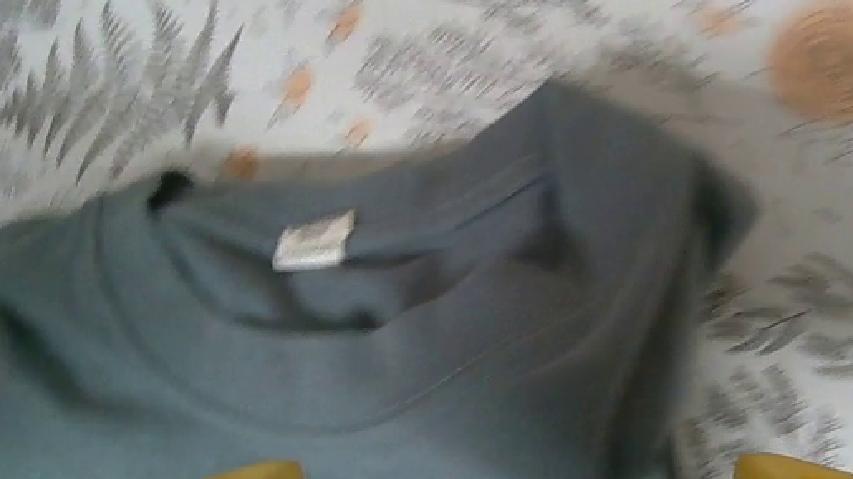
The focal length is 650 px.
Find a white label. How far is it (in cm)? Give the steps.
Pixel: (313, 246)
Opposite edges: (274, 257), (348, 236)
Apparent span = √((348 − 274)² + (257 − 236)²) = 77 px
Real span ≈ 2.7 cm
Distance = focal length × real span ÷ apparent span = 650 × 2.7 ÷ 77 = 22.8 cm
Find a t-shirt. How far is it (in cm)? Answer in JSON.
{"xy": [467, 375], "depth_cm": 15.2}
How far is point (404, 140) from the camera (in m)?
0.259
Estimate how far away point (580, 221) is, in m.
0.179
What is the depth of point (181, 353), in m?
0.198
